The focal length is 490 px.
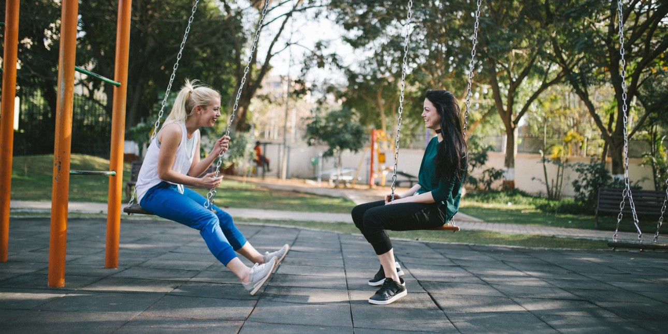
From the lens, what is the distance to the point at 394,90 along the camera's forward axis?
24812 mm

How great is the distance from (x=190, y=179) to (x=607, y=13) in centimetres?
1293

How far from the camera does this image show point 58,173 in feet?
11.8

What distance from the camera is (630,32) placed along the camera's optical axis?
579 inches

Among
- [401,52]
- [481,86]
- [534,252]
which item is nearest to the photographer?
[534,252]

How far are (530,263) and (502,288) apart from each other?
156cm

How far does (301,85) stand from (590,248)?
1519cm

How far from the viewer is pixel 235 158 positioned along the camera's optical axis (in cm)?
1727

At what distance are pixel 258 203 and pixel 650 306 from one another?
32.2ft

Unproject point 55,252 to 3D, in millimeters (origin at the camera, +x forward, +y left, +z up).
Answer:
(3520, 2015, -621)

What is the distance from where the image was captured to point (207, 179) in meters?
3.41

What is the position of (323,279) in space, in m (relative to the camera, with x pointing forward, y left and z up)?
(4.16, 0.09, -0.96)

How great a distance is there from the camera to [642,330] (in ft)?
9.98

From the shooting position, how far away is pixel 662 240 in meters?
7.55

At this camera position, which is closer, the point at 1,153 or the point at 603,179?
the point at 1,153

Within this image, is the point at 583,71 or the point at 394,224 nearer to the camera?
the point at 394,224

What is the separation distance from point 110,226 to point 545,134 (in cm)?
1680

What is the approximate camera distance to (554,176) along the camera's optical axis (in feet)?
65.3

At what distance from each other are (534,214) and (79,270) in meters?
11.3

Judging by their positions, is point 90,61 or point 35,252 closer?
point 35,252

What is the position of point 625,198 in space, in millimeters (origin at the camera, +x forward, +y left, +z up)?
(9703, -5812, -629)

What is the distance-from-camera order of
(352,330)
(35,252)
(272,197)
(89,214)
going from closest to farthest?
(352,330)
(35,252)
(89,214)
(272,197)

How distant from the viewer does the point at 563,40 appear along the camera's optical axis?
44.5 feet
